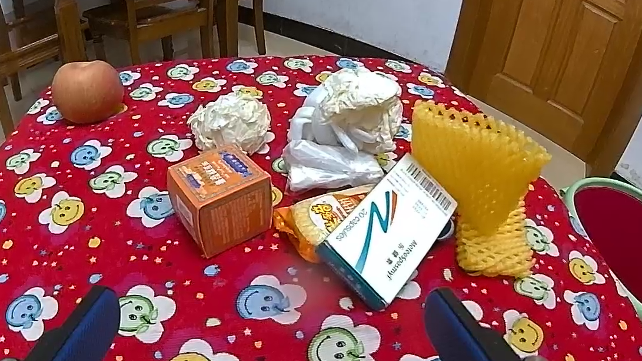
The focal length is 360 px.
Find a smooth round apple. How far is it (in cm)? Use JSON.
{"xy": [87, 88], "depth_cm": 31.1}
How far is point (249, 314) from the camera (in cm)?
18.9
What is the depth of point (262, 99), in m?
0.37
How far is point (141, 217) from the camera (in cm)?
24.0
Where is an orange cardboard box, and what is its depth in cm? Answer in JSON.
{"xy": [221, 197], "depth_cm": 19.5}
